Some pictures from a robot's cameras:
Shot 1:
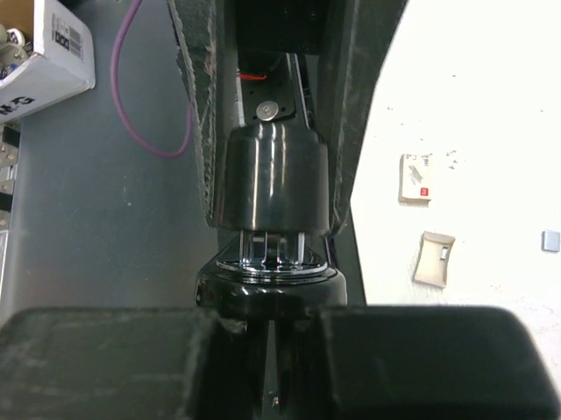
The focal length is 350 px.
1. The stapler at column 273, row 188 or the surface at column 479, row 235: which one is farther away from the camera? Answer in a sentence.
Of the stapler at column 273, row 188 and the surface at column 479, row 235, the one sitting further away is the surface at column 479, row 235.
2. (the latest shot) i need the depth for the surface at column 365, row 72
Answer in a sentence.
Relative to the camera, the surface at column 365, row 72 sits at a depth of 8.3 centimeters.
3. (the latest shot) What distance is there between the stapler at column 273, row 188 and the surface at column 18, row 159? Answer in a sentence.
The actual distance between the stapler at column 273, row 188 and the surface at column 18, row 159 is close to 68.4 centimeters.
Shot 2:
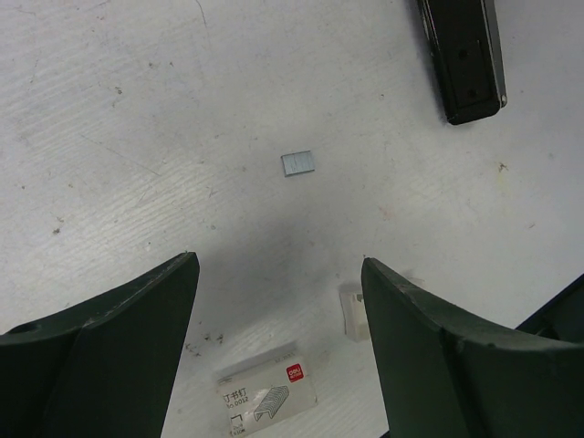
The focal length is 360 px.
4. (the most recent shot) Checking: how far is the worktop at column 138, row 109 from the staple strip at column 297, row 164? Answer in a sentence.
Measured in 3D, the distance from the worktop at column 138, row 109 to the staple strip at column 297, row 164 is 9.8 centimeters.
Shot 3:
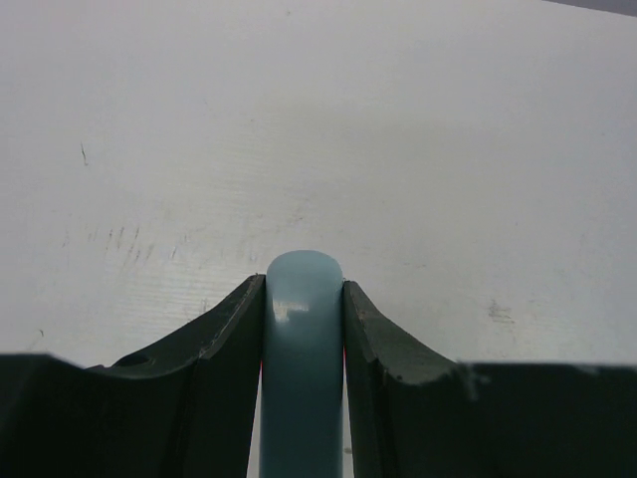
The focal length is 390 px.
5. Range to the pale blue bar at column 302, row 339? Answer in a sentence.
Looking through the camera, the pale blue bar at column 302, row 339 is about 12.6 centimeters away.
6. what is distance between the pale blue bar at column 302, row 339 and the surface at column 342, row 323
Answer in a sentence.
From the pale blue bar at column 302, row 339 to the surface at column 342, row 323 it is 1.7 centimeters.
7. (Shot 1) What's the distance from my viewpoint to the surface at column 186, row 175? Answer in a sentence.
The depth of the surface at column 186, row 175 is 47.4 centimeters.
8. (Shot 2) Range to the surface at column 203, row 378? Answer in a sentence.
Measured from the camera, the surface at column 203, row 378 is 20.8 centimeters away.
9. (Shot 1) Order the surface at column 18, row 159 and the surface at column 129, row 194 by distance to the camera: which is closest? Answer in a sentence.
Out of the surface at column 18, row 159 and the surface at column 129, row 194, closest to the camera is the surface at column 129, row 194.
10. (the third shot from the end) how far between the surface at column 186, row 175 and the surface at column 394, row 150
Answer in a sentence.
As the crow flies, the surface at column 186, row 175 to the surface at column 394, row 150 is 27.3 centimeters.
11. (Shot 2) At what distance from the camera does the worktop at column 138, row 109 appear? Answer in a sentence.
From the look of it, the worktop at column 138, row 109 is 20.4 centimeters from the camera.
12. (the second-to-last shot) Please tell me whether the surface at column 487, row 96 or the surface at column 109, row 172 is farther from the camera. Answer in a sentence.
Of the surface at column 487, row 96 and the surface at column 109, row 172, the one with the larger depth is the surface at column 487, row 96.
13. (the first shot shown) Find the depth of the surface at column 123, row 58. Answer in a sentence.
Along the camera's viewing axis, the surface at column 123, row 58 is 57.7 centimeters out.
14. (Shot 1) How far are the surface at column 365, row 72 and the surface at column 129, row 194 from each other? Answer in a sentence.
Measured point to point, the surface at column 365, row 72 and the surface at column 129, row 194 are 47.6 centimeters apart.
